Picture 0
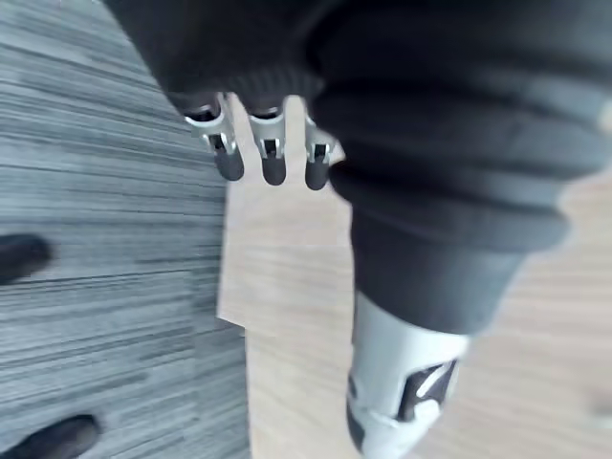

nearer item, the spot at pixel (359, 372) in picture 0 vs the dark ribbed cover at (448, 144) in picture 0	the dark ribbed cover at (448, 144) in picture 0
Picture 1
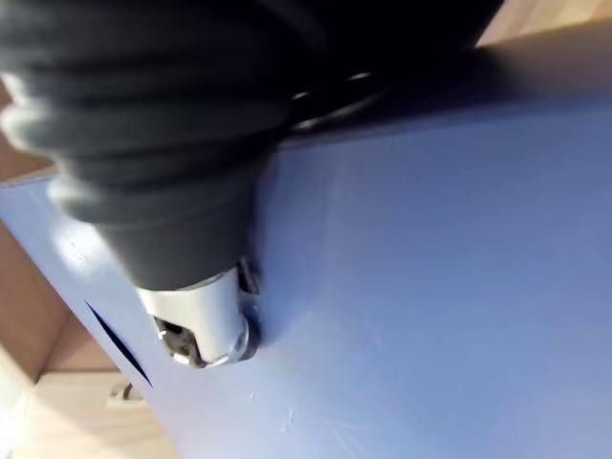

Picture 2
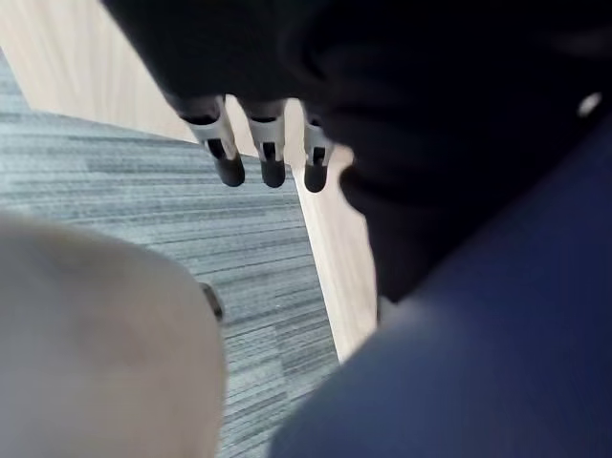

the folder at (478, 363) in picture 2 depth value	4.7 cm
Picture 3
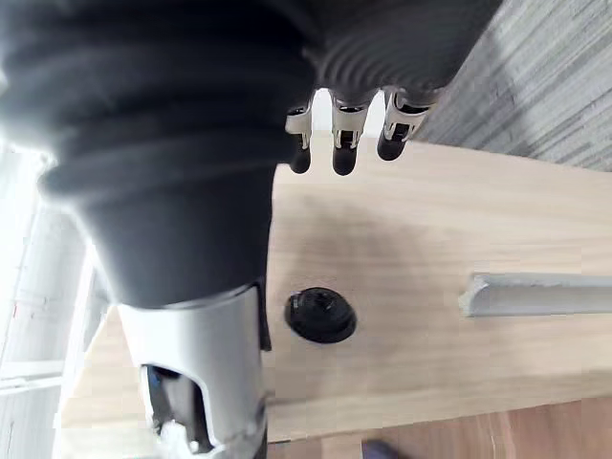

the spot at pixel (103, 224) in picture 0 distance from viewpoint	50.8 cm
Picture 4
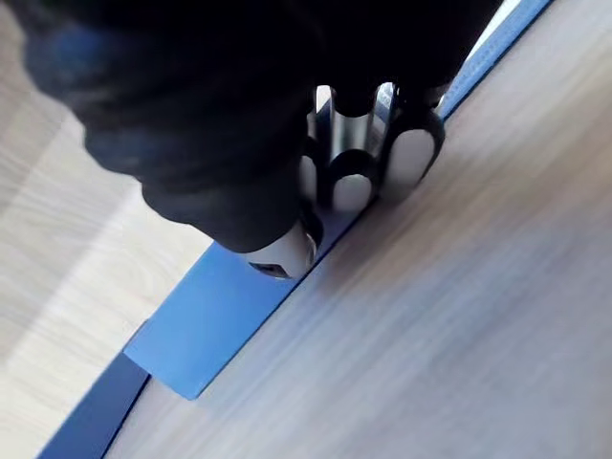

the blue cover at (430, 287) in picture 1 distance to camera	5.5 cm
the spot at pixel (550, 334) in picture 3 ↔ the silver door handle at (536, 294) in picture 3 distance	1.5 cm
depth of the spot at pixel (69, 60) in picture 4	4.0 cm
